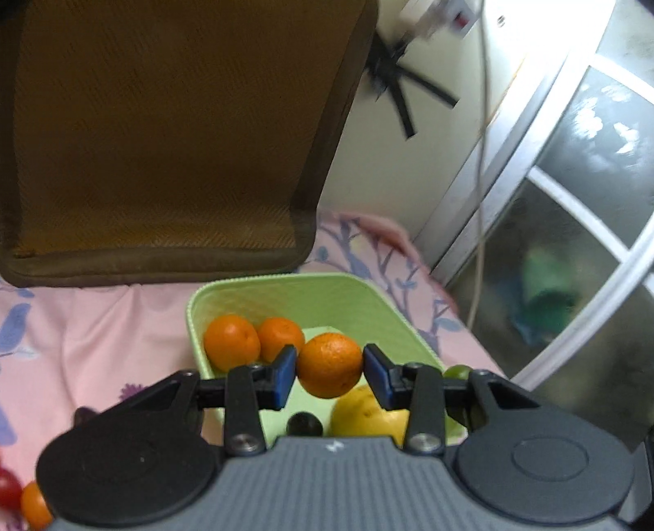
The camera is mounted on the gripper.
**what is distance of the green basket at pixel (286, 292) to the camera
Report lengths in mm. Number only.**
239

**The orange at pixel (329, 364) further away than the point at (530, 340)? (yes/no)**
no

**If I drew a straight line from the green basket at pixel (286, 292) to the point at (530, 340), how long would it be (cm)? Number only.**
43.8

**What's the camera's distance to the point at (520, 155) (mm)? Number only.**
420

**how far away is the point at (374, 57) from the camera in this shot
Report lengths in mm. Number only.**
263

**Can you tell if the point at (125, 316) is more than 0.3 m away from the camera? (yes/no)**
no

